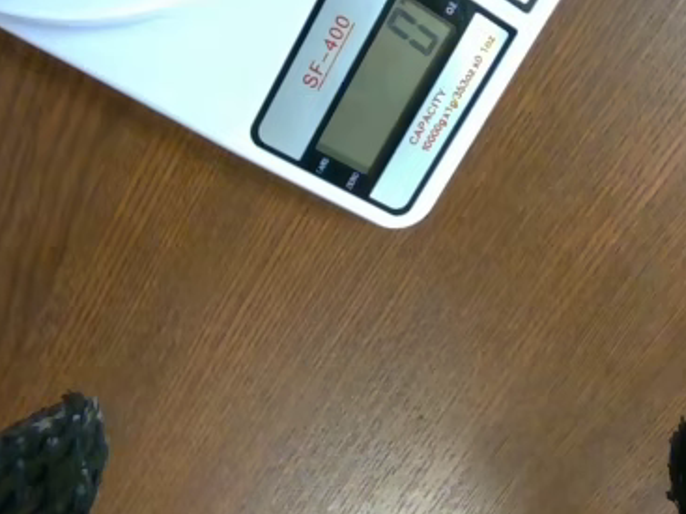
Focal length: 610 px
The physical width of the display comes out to 1.8 cm.
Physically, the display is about 5.2 cm in length.
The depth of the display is 17.9 cm.
